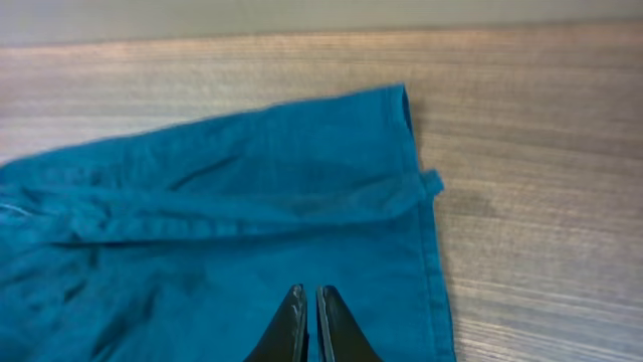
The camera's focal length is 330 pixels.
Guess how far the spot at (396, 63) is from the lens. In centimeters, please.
About 28.3 cm.
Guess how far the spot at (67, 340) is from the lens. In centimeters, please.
About 25.5 cm.
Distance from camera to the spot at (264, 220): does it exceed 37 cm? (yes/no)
No.
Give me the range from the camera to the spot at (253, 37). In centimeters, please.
About 32.8 cm.
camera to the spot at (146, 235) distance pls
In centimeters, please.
About 27.1 cm.
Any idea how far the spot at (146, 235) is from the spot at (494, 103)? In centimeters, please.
About 30.2 cm.
